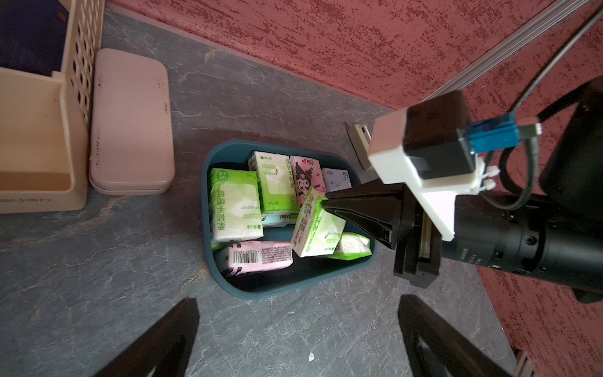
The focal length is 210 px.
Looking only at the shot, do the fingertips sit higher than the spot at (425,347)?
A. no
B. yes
B.
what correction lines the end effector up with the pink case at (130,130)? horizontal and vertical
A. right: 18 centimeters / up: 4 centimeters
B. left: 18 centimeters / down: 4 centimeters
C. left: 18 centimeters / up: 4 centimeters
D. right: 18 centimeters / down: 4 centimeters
C.
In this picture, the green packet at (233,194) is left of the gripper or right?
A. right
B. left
B.
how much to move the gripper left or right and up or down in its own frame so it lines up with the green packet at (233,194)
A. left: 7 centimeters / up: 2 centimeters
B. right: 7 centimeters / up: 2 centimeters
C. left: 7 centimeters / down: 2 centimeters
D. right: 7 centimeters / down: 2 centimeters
C.
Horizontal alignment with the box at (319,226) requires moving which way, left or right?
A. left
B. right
B.
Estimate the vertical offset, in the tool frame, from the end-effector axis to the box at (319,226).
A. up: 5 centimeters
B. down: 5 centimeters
B.
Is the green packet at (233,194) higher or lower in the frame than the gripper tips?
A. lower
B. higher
B.
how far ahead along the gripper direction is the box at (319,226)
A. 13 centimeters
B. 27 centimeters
A.
